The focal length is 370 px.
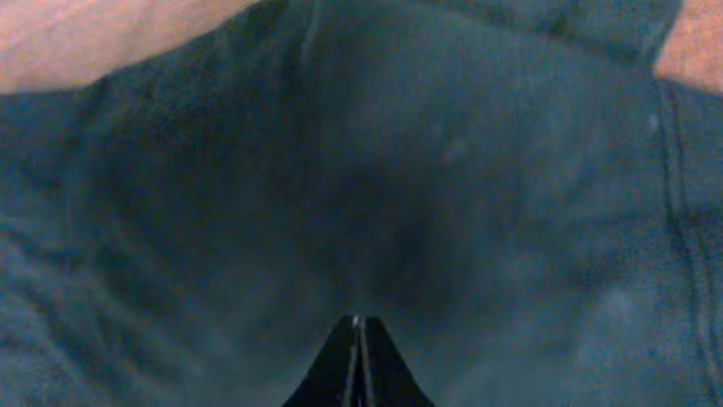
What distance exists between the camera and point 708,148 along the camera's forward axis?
10.1cm

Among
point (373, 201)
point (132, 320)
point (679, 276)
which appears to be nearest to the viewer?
point (679, 276)

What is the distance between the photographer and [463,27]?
13.2 cm

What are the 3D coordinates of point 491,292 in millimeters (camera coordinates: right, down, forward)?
(44, 30, 121)

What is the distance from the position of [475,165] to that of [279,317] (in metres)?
0.100

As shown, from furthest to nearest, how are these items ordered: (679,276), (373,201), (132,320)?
(132,320), (373,201), (679,276)

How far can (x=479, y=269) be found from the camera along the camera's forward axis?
12.3cm

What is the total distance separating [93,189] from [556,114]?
240mm

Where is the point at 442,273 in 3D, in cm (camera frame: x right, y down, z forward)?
(2.9, 2.5, 12.9)

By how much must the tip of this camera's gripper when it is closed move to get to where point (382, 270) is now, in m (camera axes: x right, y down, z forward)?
(0.009, -0.009, 0.043)

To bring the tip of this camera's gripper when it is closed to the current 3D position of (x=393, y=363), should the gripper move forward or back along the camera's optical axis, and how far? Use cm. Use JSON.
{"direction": "back", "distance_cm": 2.8}

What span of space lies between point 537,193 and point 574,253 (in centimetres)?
2.1

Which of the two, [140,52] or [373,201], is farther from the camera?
[140,52]

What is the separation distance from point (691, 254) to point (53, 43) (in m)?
0.349

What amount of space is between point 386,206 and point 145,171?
0.454 ft

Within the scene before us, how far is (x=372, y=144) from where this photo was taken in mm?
143

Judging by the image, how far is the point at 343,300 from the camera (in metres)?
0.143

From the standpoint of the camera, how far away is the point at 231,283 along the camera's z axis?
16.6cm

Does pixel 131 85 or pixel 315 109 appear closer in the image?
pixel 315 109

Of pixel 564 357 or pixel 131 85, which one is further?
pixel 131 85

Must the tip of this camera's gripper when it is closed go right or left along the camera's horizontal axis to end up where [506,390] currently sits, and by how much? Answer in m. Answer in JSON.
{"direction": "right", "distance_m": 0.048}

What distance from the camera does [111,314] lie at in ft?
0.653

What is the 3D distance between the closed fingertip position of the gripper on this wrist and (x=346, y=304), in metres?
0.048

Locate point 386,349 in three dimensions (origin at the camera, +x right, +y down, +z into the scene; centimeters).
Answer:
(0.6, 2.9, 7.2)

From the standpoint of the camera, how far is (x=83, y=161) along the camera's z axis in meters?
0.219

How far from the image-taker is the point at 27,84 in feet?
0.828

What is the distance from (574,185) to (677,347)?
0.170 feet
